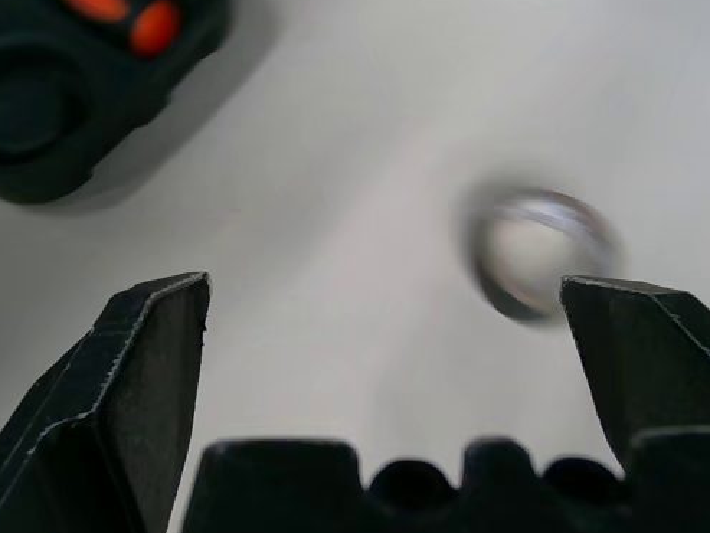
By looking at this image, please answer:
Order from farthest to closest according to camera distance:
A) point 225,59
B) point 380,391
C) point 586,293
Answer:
point 225,59 > point 380,391 > point 586,293

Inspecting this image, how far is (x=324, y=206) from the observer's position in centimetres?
22.2

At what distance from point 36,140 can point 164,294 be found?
16.7 cm

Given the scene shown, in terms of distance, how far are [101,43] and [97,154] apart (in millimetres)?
50

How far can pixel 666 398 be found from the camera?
74 mm

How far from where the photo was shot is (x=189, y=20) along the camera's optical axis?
0.761 feet

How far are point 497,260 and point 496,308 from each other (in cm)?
2.0

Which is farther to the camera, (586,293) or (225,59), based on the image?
(225,59)

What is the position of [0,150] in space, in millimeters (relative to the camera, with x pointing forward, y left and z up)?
(207, 130, 43)

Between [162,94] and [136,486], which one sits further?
[162,94]

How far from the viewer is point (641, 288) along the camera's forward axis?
0.273 ft

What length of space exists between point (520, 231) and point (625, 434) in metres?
0.149

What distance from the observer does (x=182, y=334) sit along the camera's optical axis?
87 millimetres

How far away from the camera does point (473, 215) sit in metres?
0.227

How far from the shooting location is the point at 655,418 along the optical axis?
7.6cm

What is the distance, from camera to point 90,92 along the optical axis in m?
0.217

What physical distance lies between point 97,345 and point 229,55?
20.4 centimetres

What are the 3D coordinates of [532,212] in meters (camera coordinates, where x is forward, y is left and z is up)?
(0.228, -0.070, 0.022)

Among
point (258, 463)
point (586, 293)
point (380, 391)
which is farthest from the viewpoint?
point (380, 391)

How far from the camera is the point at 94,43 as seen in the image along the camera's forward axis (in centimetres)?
22.5

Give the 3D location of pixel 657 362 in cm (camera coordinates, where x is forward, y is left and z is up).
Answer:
(7.6, -4.0, -1.3)

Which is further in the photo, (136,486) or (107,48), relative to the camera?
(107,48)

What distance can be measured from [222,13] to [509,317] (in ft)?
0.553
